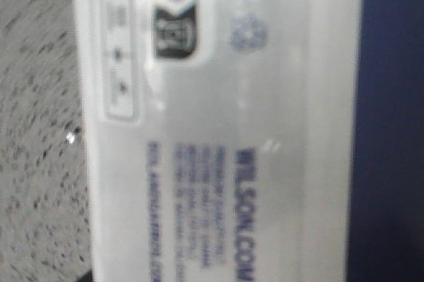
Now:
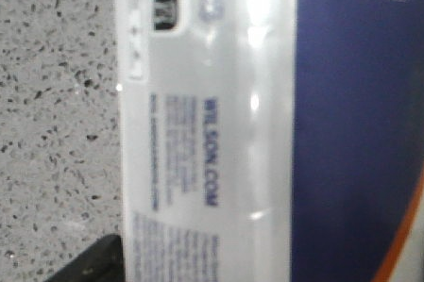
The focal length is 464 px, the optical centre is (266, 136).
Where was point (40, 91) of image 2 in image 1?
[43, 150]
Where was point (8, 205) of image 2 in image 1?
[54, 248]
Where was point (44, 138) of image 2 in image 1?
[61, 184]
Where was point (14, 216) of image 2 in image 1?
[62, 255]
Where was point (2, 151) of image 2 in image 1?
[34, 207]
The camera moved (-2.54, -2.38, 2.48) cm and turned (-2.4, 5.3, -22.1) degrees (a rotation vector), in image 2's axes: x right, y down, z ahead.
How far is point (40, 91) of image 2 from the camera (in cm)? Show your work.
In image 1: (43, 150)
Lens distortion: small
Corrected for the turn = (43, 150) rotated by (2.4, -5.3, 22.1) degrees = (3, 33)
Shift in y = 33 - 91 = -58 px
Pixels from centre = 33 - 136 = -103 px
Depth = (focal length * move down - pixels from centre * move ahead) / shift = (464 * (-2.38) - (-103) * 2.48) / (-58) = (-1104.32 - (-255.44)) / (-58) = -848.88 / (-58) = 14.6 cm
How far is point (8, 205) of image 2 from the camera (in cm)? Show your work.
In image 1: (54, 248)
Lens distortion: small
Corrected for the turn = (54, 248) rotated by (2.4, -5.3, 22.1) degrees = (-23, 133)
Shift in y = 133 - 205 = -72 px
Pixels from centre = 133 - 136 = -3 px
Depth = (focal length * move down - pixels from centre * move ahead) / shift = (464 * (-2.38) - (-3) * 2.48) / (-72) = (-1104.32 - (-7.44)) / (-72) = -1096.88 / (-72) = 15.2 cm
